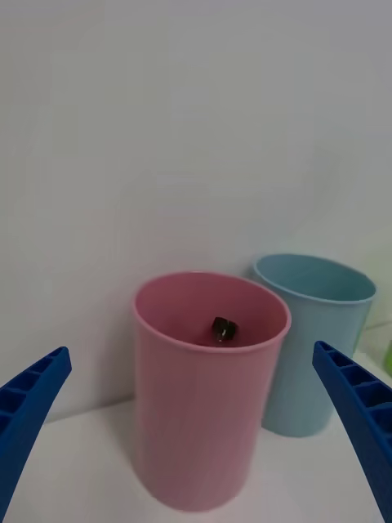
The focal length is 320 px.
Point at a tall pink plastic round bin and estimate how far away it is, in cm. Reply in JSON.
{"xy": [211, 392], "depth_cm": 28.4}
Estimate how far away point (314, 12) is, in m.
0.406
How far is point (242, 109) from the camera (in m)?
0.406
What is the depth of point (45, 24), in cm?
29.2
